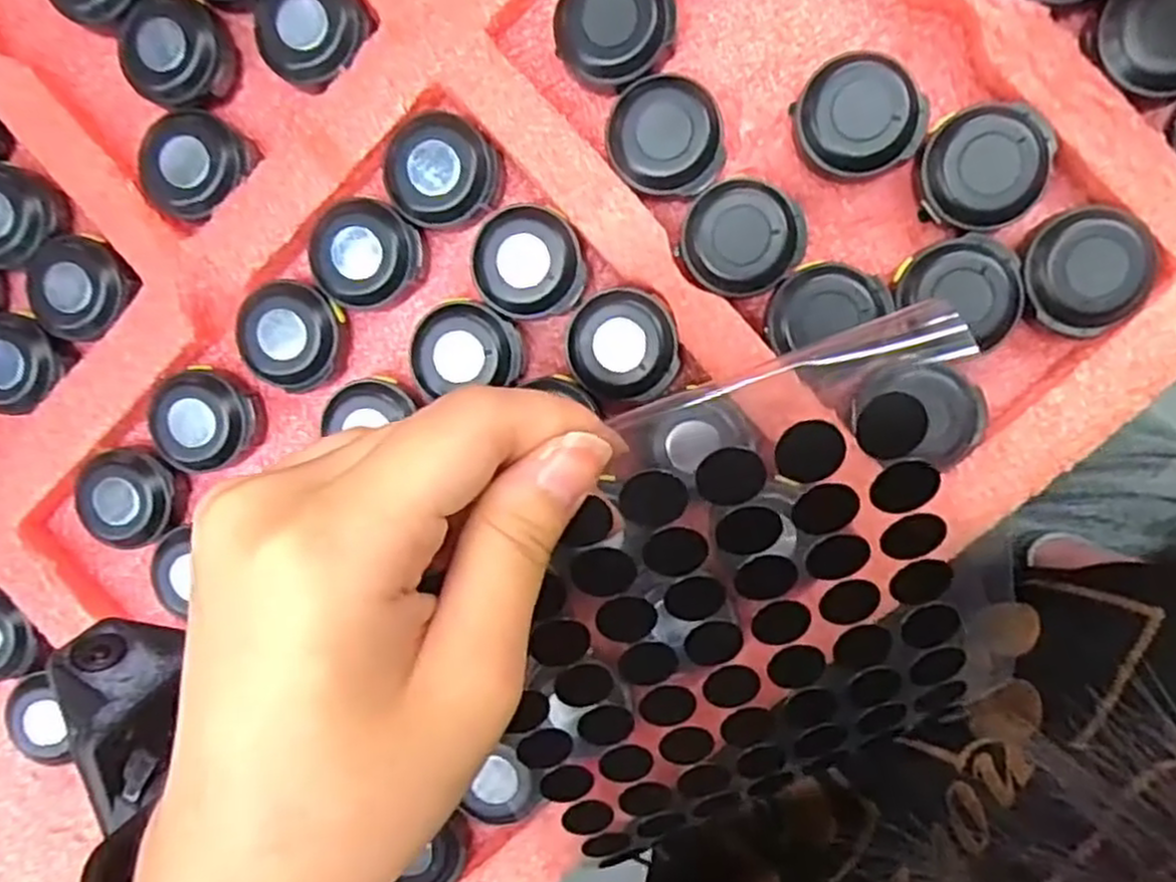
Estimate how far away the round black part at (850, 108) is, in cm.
19.5
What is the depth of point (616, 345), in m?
0.20
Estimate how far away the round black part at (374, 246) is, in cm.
21.4
